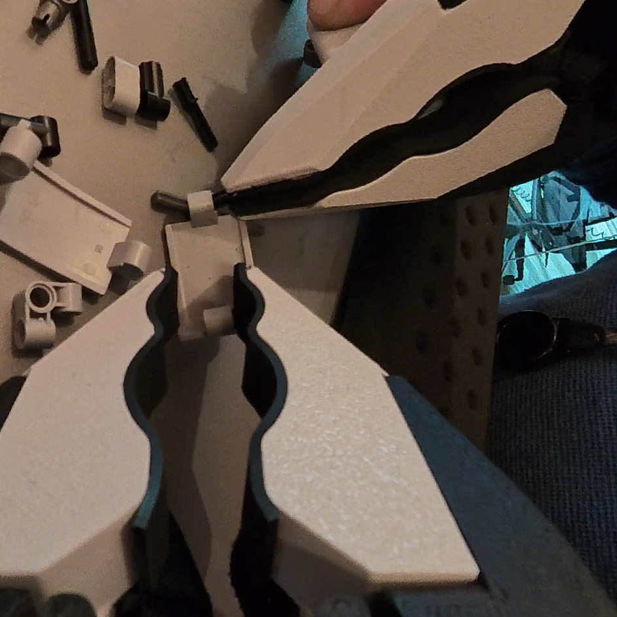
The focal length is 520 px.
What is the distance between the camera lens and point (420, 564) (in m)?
0.066

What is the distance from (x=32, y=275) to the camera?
11.7cm

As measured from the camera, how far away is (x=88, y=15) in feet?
0.455

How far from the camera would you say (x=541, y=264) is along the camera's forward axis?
135.10 inches

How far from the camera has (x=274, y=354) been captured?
10.0cm

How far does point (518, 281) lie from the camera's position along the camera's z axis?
11.149ft

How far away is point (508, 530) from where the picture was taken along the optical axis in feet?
0.239

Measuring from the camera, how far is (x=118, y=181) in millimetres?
142

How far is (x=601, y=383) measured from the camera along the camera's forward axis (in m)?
0.255
